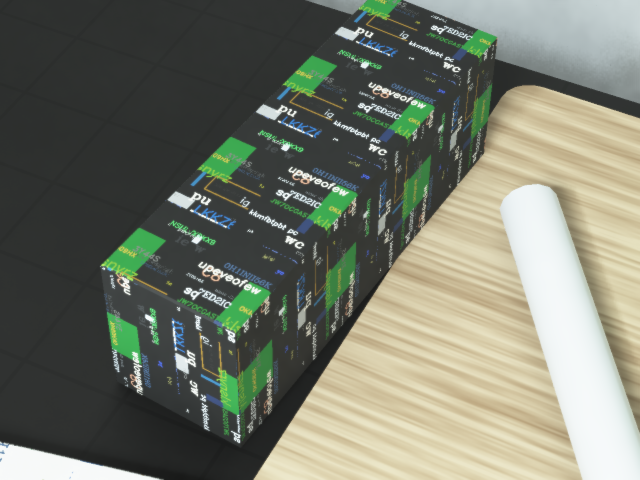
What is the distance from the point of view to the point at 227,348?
1.754ft

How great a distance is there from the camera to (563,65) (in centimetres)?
111.0

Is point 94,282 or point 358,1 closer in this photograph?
point 94,282

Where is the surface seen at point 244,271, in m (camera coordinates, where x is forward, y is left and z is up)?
(0.545, 0.027, -0.011)

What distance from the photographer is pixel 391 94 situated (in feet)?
2.005

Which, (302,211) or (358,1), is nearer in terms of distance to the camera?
(302,211)

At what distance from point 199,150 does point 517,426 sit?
0.200m

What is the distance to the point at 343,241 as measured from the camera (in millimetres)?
579

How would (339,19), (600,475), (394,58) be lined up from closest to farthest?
(600,475), (394,58), (339,19)

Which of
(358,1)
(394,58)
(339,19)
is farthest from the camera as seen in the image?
(358,1)

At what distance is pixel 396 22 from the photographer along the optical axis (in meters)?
0.643

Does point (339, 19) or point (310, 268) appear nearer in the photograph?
point (310, 268)

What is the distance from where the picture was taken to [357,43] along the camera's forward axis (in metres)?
0.633

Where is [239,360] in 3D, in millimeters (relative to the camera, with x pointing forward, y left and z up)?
(539, 28, -42)

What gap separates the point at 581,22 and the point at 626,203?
17.19 inches

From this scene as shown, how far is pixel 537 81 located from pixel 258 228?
8.53 inches

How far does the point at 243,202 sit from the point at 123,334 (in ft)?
0.218

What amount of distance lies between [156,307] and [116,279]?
0.018 meters

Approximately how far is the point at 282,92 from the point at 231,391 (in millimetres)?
129

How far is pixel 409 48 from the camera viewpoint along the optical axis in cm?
63.1

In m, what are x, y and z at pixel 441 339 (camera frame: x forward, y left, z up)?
(0.612, -0.049, -0.040)

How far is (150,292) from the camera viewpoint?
540mm

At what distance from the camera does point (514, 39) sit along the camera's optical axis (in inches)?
43.88
